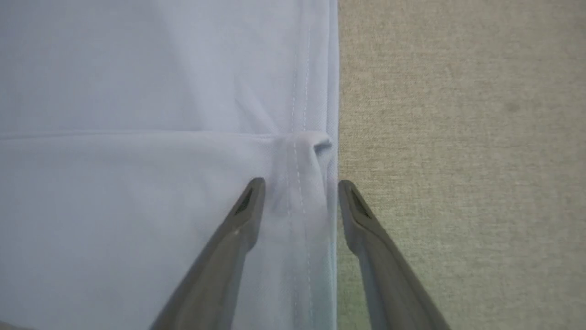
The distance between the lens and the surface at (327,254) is 4.2in.
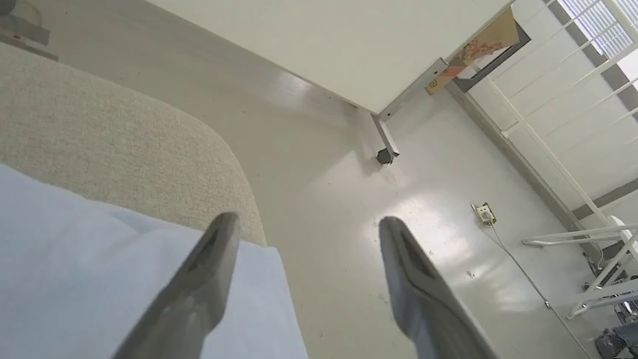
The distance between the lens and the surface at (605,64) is 95.5in.
